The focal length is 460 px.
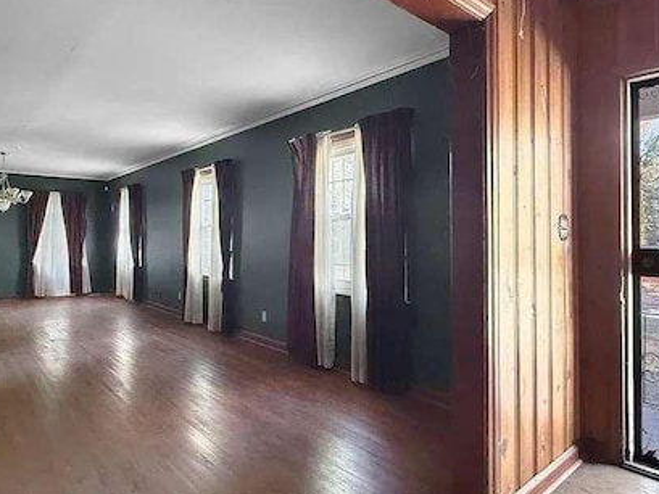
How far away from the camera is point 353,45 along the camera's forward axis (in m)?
3.22

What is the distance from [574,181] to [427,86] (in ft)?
4.53

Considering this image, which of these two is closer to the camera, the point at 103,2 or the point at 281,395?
the point at 103,2

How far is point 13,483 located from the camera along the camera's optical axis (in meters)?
2.08

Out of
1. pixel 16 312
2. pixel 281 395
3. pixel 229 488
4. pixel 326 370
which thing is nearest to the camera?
pixel 229 488

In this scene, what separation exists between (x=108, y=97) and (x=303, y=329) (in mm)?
2855

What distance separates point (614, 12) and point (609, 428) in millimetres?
2140

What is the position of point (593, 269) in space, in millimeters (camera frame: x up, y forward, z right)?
(-111, 2611, 1345)

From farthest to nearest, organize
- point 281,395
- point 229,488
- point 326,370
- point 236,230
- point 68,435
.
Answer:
point 236,230 → point 326,370 → point 281,395 → point 68,435 → point 229,488

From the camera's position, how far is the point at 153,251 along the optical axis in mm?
7663

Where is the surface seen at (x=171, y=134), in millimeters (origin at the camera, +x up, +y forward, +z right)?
(1469, 5672, -2067)

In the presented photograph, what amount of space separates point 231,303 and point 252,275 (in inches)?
20.4

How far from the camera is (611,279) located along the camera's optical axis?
2.56 meters

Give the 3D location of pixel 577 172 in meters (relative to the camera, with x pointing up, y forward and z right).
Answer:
(0.40, 2.61, 1.28)

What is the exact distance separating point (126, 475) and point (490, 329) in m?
1.87

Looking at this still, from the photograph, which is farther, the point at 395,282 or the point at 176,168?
the point at 176,168

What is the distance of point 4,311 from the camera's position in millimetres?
6904

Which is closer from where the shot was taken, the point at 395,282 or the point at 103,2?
the point at 103,2

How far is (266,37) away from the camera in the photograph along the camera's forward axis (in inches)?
117

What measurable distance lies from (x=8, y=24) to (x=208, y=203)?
3781mm

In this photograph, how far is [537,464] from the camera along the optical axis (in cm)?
229

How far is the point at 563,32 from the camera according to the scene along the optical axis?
2510mm

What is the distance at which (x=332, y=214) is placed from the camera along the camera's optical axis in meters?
4.32
